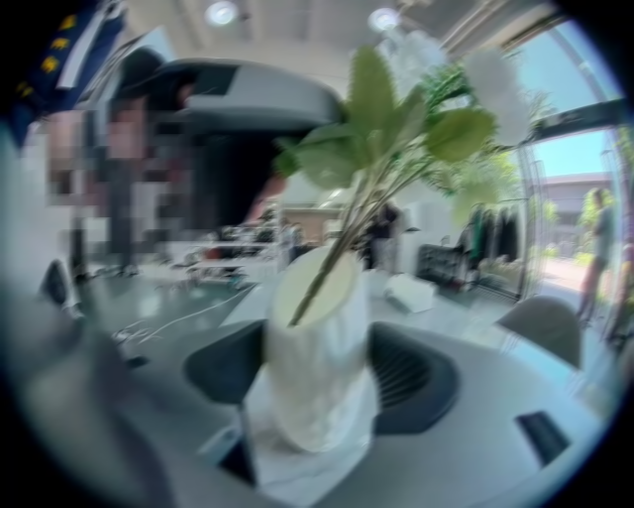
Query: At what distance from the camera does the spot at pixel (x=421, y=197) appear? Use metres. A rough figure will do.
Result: Maybe 2.7 m.
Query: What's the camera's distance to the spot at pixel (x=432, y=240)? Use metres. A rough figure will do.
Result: The depth is 2.6 m.
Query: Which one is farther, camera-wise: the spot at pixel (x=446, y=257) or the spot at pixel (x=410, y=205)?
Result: The spot at pixel (x=410, y=205) is the farther one.
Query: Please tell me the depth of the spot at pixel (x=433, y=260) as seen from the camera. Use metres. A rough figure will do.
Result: Estimated at 2.4 m.
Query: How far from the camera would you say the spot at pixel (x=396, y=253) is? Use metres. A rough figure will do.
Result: I'd say 3.1 m.
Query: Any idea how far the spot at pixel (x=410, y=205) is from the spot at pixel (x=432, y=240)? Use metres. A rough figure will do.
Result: The distance is about 0.8 m.
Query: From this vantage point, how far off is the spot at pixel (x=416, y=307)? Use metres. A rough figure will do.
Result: The camera is 0.3 m from the spot at pixel (x=416, y=307).
